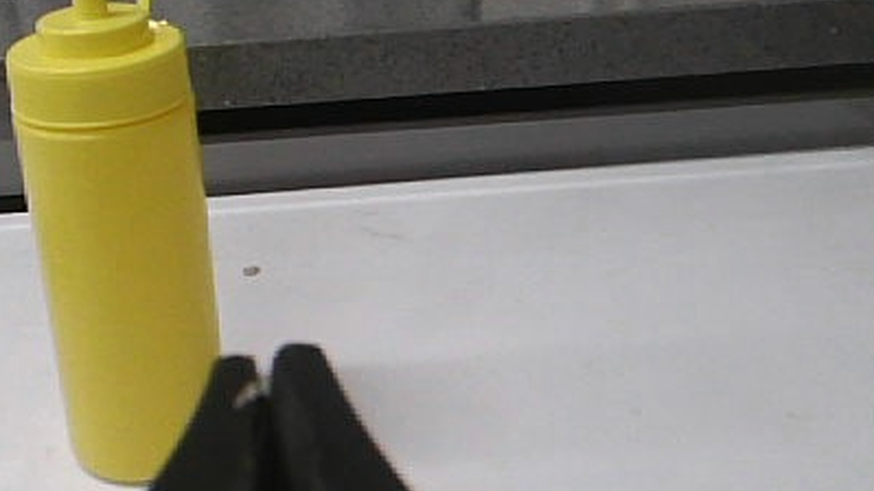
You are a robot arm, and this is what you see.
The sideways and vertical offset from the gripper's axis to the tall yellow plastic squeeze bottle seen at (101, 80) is 2.1 in left and 1.1 in down.
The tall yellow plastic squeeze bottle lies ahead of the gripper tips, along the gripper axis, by 8.7 in.
